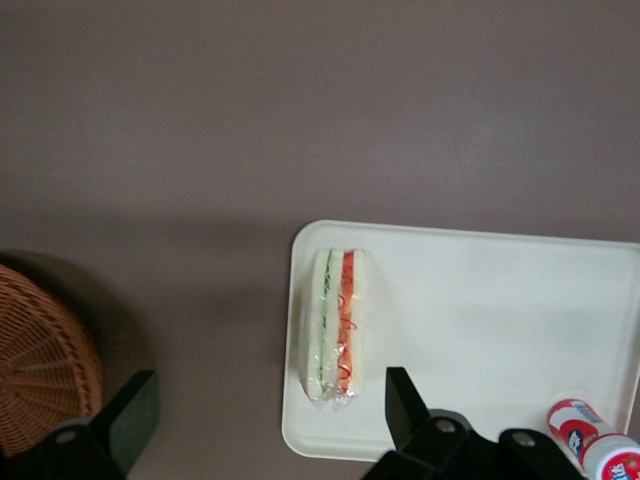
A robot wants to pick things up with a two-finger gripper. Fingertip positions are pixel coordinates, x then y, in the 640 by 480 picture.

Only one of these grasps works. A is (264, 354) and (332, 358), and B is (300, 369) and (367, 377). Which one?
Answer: B

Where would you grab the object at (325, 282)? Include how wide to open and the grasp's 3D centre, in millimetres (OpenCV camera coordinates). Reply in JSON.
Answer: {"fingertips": [[295, 330], [378, 345]], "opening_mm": 78, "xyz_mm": [13, 86, 358]}

